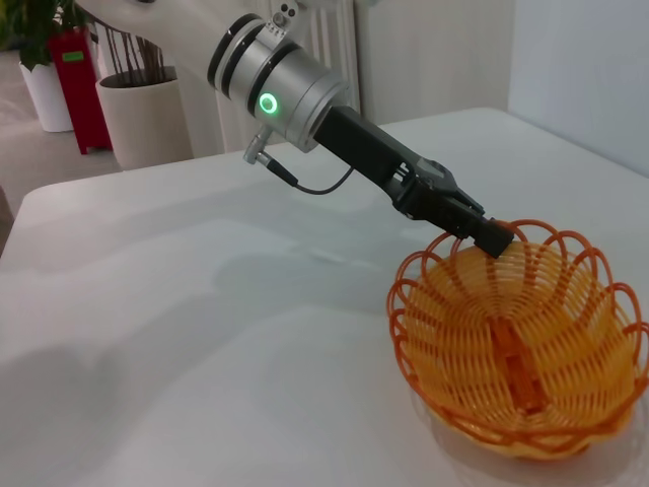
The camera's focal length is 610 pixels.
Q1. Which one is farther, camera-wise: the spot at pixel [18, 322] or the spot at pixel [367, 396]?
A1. The spot at pixel [18, 322]

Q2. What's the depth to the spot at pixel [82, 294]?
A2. 50.1 cm

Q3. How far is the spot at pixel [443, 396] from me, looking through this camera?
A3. 33.3 cm

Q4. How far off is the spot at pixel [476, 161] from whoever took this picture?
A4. 68.0 cm

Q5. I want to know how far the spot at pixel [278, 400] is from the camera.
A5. 37.0 cm

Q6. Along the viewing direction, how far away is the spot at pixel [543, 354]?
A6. 35.4 cm

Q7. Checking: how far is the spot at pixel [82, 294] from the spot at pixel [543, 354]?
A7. 35.5 cm

